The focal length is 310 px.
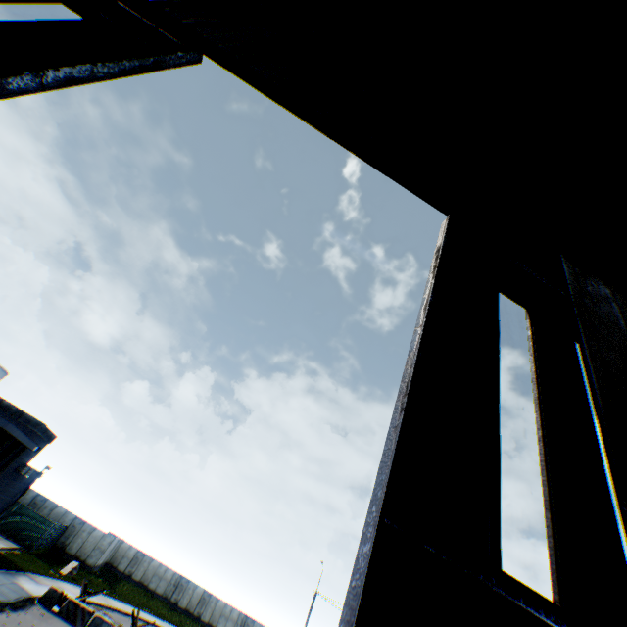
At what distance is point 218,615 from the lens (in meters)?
43.9

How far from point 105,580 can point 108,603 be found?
8800 millimetres

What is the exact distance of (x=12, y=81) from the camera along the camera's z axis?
361 cm

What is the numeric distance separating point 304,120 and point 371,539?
258 inches

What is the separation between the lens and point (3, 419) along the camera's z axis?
681 inches

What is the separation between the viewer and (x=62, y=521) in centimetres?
3444

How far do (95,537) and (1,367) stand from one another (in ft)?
94.4

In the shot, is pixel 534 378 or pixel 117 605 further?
pixel 117 605

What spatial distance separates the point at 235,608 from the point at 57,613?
3618cm

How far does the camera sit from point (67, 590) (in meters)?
23.2

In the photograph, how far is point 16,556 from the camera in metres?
23.8

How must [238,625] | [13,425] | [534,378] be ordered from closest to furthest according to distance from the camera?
[534,378] → [13,425] → [238,625]

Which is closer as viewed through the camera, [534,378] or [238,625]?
[534,378]

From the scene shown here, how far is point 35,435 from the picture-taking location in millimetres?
22000

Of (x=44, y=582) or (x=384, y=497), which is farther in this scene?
(x=44, y=582)

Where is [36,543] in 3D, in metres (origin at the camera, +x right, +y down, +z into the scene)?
(-25.17, 20.90, 28.52)

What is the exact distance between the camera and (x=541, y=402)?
409 centimetres

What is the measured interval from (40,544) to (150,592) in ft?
65.4

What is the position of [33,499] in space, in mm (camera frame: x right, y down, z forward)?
(-30836, 20467, 34562)

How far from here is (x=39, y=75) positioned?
3816 mm

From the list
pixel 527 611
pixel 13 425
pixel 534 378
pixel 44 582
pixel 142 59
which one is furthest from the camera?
pixel 44 582

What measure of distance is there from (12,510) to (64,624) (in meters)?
17.8

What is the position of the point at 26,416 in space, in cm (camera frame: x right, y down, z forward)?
(-2004, 723, 2192)
